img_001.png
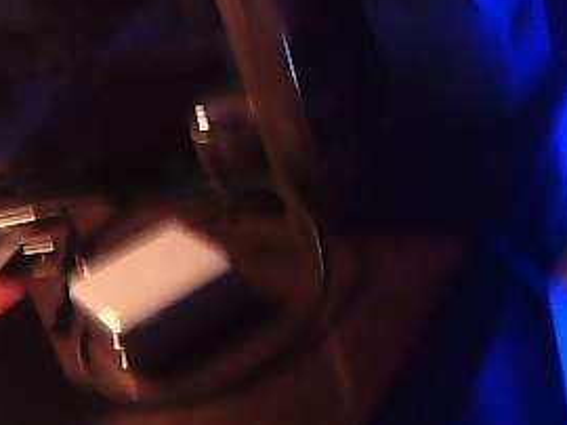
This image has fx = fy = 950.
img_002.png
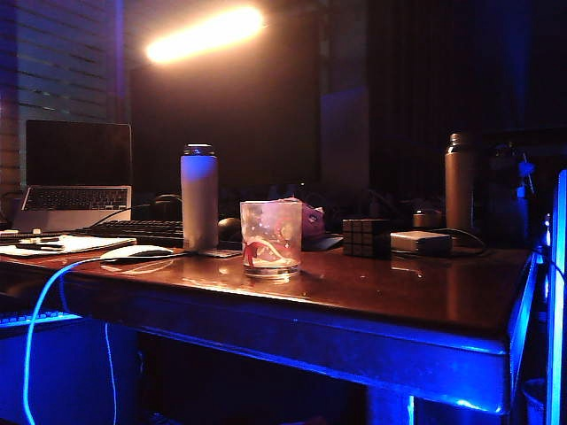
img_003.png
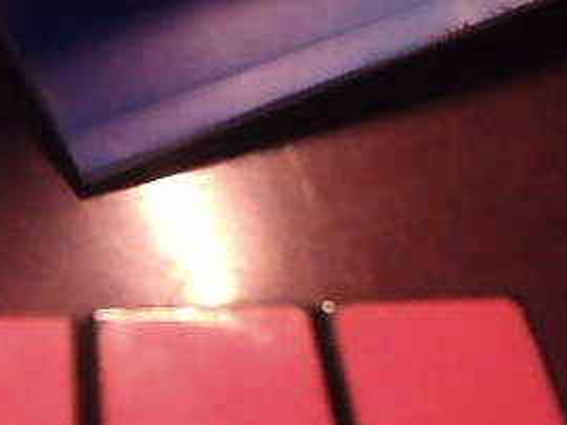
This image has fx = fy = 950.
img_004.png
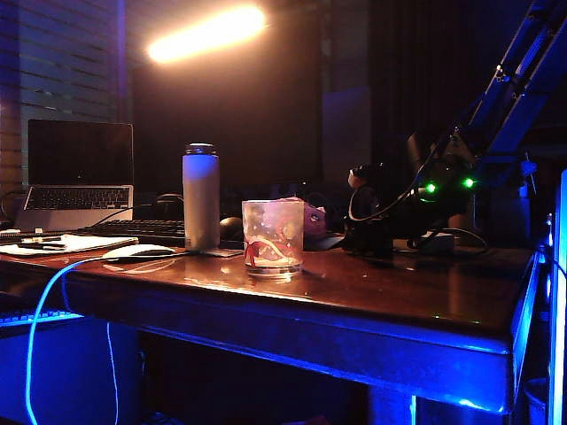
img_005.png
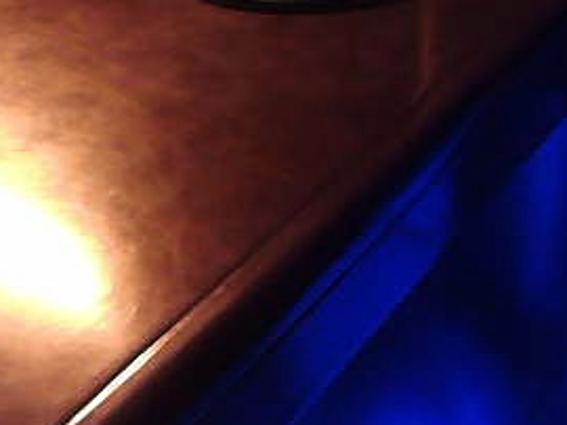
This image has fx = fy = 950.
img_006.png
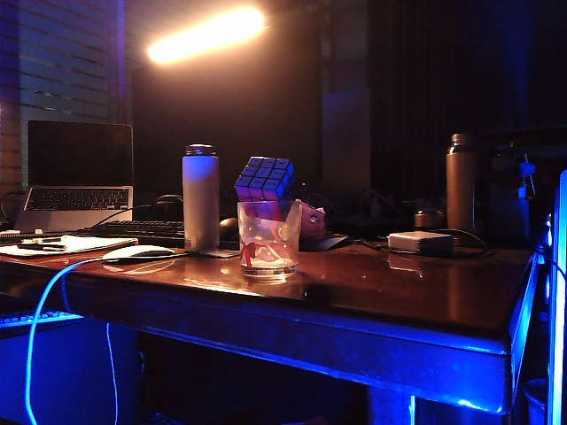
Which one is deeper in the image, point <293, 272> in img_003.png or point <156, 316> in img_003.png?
point <293, 272> in img_003.png

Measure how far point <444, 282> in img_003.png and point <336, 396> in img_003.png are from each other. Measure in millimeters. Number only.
86

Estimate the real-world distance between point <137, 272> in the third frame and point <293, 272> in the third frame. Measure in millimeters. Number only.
25

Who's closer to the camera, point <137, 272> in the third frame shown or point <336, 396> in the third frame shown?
point <336, 396> in the third frame shown

